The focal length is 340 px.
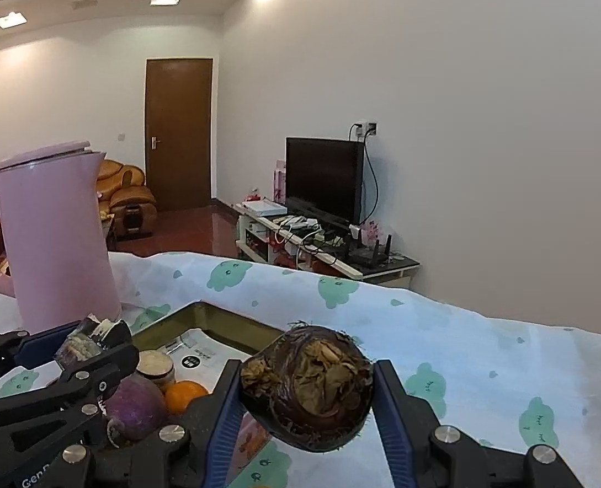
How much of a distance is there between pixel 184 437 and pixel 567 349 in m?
0.359

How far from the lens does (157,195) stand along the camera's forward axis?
411.0cm

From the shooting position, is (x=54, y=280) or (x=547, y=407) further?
(x=54, y=280)

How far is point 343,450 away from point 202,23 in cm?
497.2

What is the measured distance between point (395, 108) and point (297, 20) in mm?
1408

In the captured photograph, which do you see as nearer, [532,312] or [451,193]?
[532,312]

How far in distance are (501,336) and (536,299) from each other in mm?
1038

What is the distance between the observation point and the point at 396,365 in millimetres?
301

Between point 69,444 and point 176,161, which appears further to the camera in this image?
point 176,161

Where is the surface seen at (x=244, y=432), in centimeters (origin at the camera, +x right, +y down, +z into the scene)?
(-3.8, 12.6, 20.1)

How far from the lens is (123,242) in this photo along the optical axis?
3100 millimetres

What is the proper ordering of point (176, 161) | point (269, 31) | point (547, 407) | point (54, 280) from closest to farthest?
point (547, 407) → point (54, 280) → point (269, 31) → point (176, 161)

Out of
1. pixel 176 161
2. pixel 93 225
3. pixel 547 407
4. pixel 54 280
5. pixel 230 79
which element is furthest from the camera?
pixel 176 161

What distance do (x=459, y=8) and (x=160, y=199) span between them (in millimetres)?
3951

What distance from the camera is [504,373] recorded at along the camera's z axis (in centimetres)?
26.2

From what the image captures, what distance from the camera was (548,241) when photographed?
1001 mm

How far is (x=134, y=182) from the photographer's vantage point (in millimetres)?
3512

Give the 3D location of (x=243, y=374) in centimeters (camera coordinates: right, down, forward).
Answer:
(-1.8, 4.1, 10.1)

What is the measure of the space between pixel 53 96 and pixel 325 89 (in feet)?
11.403

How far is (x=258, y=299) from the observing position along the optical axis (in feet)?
1.231

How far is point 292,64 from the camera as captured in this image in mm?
2426

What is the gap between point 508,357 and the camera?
270mm

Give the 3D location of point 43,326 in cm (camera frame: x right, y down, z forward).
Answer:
(-29.1, 8.3, 29.3)
